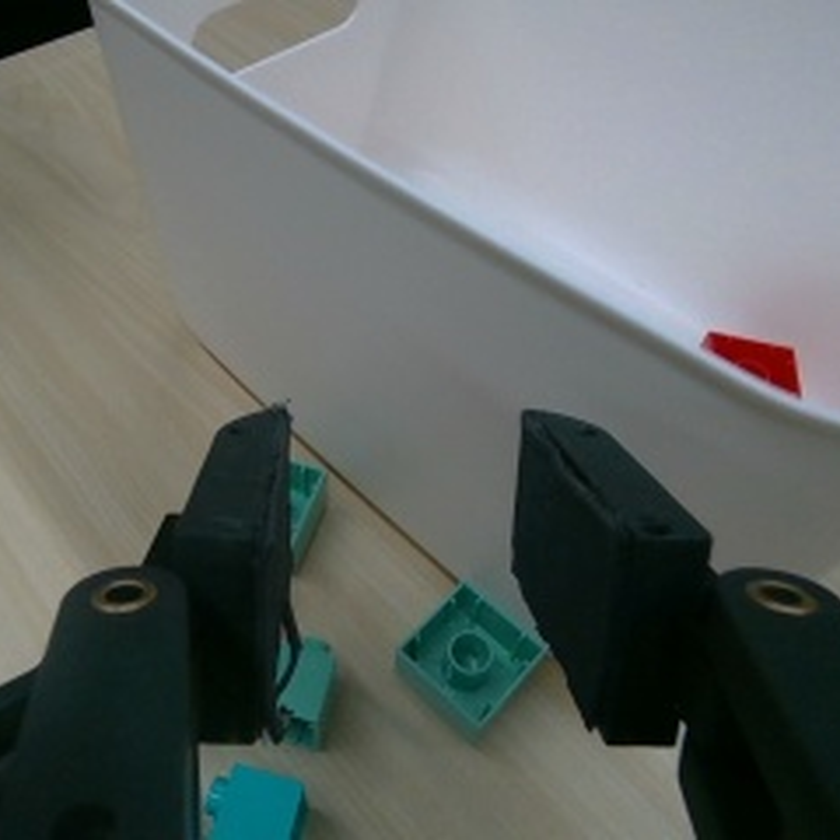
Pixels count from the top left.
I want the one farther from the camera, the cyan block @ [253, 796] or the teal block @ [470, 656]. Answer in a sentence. The teal block is further.
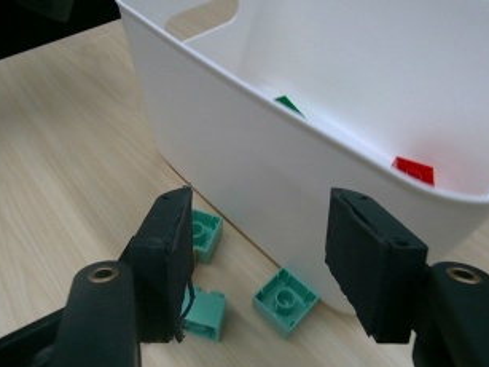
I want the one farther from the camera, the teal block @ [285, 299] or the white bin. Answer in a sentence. The white bin is further.
